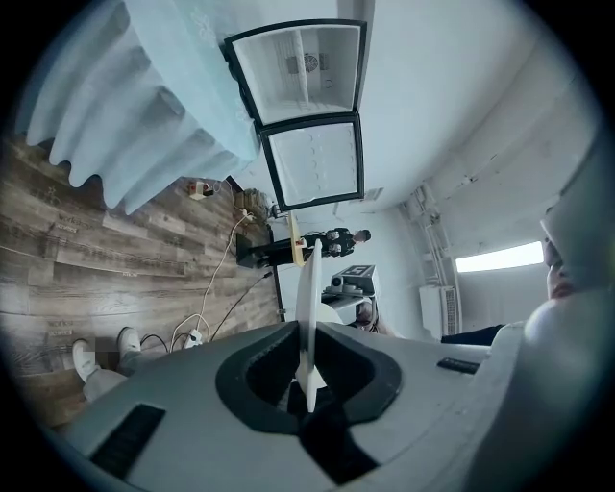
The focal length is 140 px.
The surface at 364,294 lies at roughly 26.5 cm from the camera.
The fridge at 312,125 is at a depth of 50.6 cm.
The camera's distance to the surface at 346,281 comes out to 30.3 cm.
